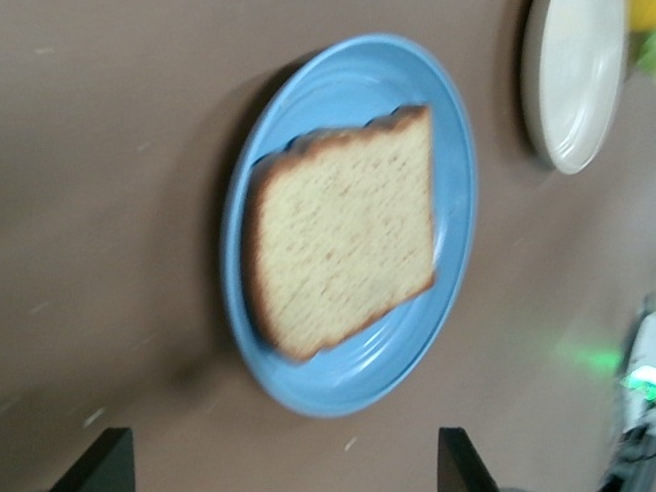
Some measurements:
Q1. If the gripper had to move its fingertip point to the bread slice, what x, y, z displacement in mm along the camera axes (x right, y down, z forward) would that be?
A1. (19, -63, 97)

